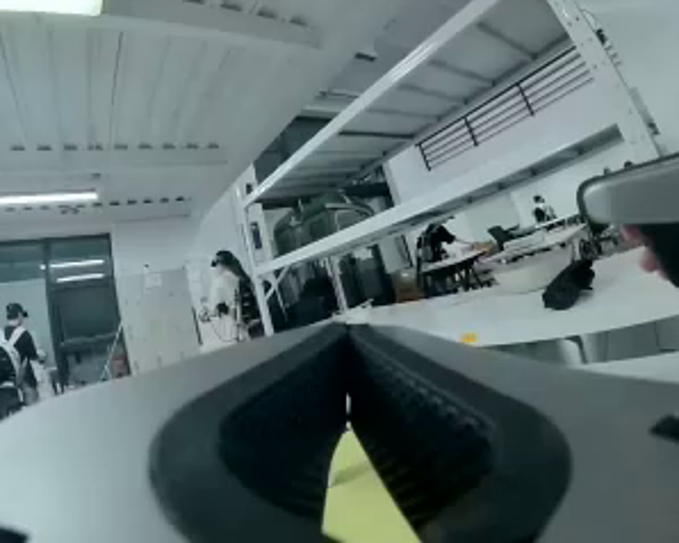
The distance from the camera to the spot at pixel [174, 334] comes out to 4.50 meters.
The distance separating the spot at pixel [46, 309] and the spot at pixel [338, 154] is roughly 4.80 meters.
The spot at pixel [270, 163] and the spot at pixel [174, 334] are 3.54 meters apart.
